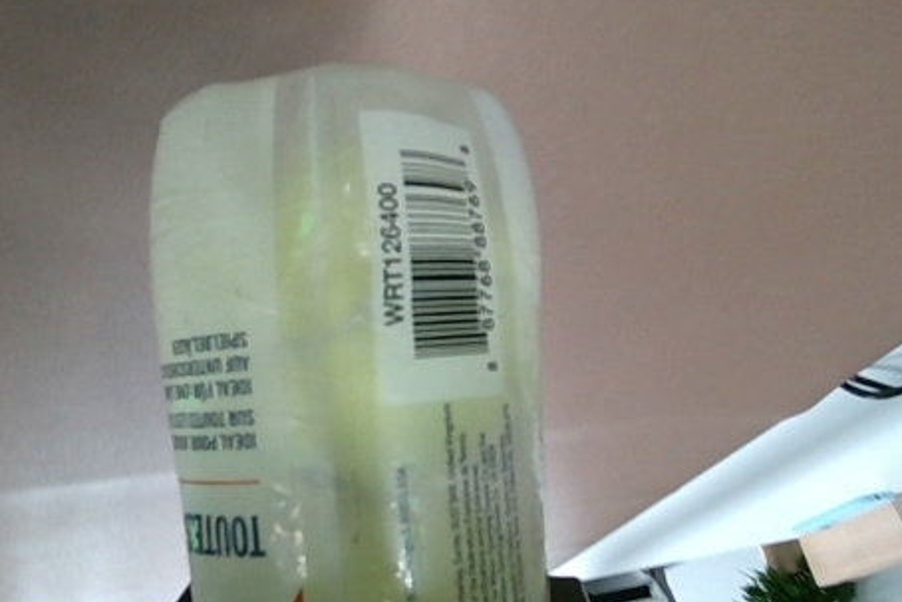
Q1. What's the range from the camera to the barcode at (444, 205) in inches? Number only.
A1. 4.7

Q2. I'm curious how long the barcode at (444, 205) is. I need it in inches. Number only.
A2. 1.2

